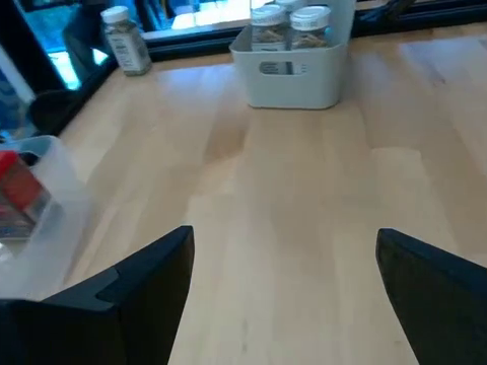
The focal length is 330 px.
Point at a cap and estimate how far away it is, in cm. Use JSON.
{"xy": [310, 18], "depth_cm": 35.1}
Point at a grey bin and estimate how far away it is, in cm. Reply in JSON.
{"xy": [308, 89], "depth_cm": 39.8}
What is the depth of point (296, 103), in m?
0.418
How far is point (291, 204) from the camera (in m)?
0.313
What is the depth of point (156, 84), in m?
0.554
